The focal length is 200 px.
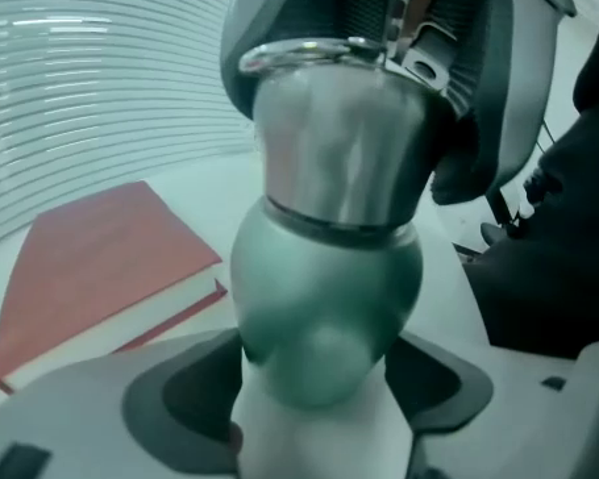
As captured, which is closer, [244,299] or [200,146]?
[244,299]

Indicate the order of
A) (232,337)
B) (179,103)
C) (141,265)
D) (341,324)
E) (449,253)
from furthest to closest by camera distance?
(179,103) > (449,253) > (141,265) > (232,337) > (341,324)

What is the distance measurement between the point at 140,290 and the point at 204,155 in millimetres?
517

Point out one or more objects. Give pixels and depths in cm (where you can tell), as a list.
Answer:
- travel cup (331, 294): 4.6 cm
- steel lid (345, 148)

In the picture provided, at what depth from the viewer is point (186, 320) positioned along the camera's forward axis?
0.127 meters

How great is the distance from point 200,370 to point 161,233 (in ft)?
0.445

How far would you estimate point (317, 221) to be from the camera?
45 mm

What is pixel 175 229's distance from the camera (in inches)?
6.17

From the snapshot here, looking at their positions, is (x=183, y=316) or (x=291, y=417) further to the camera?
(x=183, y=316)

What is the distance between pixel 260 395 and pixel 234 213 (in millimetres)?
222

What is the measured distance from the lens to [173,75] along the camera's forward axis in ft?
1.082

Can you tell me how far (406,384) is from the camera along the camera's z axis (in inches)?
2.40

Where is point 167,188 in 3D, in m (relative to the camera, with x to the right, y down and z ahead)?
(-0.243, -0.092, 0.326)

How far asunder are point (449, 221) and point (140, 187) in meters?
2.026

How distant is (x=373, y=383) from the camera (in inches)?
4.14

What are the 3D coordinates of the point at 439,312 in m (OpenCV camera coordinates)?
(0.127, 0.068, 0.152)

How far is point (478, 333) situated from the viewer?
0.429 feet

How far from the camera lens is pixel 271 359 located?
63 millimetres
